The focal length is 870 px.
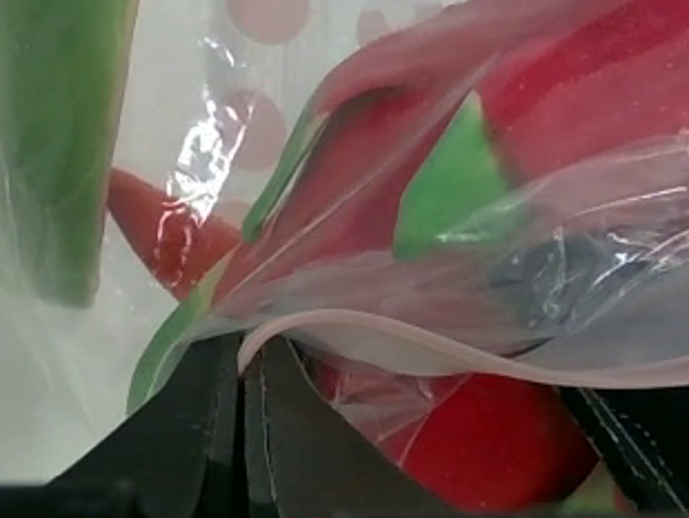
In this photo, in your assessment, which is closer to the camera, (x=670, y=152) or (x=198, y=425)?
(x=198, y=425)

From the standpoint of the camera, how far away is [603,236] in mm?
127

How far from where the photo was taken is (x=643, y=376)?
0.392 ft

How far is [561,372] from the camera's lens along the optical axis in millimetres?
123

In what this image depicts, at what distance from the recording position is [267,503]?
0.074 meters

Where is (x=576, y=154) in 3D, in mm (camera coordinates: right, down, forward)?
(33, -15, 129)

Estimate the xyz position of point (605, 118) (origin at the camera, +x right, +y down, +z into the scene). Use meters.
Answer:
(0.037, -0.020, 0.130)

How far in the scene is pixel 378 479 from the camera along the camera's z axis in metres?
0.084

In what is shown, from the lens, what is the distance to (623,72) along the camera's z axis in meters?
0.132

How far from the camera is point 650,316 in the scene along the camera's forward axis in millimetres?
124

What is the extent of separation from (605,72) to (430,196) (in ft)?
0.103

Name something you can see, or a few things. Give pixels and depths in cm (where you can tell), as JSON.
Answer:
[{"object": "green-rinded melon slice", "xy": [36, 72]}, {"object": "magenta-red dragon fruit", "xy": [647, 27], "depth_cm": 13.3}]

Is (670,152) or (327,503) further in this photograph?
(670,152)

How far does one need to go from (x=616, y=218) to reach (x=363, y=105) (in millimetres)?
45

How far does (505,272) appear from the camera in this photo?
12.8 centimetres

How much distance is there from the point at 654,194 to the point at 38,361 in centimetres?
23.8

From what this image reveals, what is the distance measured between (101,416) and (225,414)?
23.3 cm

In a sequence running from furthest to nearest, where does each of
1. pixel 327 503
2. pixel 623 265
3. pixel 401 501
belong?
1. pixel 623 265
2. pixel 327 503
3. pixel 401 501
